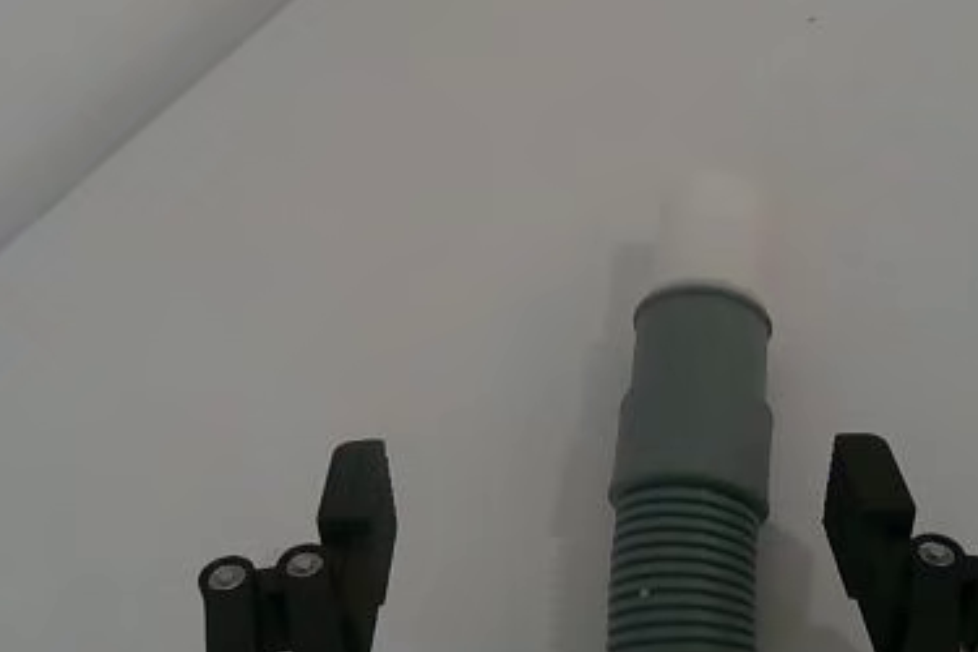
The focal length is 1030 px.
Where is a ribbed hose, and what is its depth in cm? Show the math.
Pixel: (681, 569)
Opposite edges: (612, 481), (768, 488)
Size in the image = sqrt((768 - 612)^2 + (488 - 481)^2) = 156 px
Physical size ≈ 2.5 cm
Distance from the camera = focal length * physical size / size in the image = 1030 * 2.5 / 156 = 16.5 cm
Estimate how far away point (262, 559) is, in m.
0.191
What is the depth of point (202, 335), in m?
0.225
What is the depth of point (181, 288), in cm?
23.5
